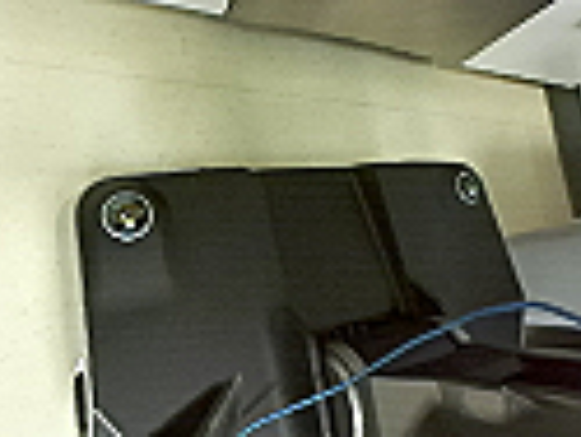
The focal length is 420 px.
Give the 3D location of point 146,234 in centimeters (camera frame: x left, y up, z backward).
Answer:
(16.3, -1.8, -48.3)

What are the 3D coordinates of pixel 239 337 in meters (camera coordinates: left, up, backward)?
(0.058, -0.134, -0.479)

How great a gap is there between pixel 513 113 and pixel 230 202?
3.625ft

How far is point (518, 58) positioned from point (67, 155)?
1.072 meters

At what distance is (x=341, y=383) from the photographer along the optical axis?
42.5cm

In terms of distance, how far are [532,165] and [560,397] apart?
1.197 m

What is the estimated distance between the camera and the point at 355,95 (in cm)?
102.4

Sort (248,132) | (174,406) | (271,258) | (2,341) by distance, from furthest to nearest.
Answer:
(248,132) > (2,341) > (271,258) > (174,406)

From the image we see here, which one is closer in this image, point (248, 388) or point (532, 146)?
point (248, 388)

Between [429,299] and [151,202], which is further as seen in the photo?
[429,299]

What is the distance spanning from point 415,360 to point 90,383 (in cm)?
32.8

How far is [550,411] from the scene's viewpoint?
246 millimetres

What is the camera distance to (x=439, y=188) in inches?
26.85

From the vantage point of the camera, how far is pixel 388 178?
0.646 meters

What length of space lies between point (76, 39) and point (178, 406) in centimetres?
68.4

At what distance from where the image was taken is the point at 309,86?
97.2 centimetres

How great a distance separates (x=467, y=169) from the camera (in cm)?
72.0

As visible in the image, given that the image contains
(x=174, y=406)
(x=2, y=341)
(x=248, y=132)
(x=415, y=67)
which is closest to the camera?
(x=174, y=406)

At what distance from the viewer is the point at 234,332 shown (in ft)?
1.573

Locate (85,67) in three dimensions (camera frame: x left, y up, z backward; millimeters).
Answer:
(371, 275, -777)

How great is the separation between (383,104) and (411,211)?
50.1 centimetres

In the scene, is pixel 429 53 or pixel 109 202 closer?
pixel 109 202

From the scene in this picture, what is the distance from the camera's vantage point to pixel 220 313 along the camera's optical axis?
483 mm
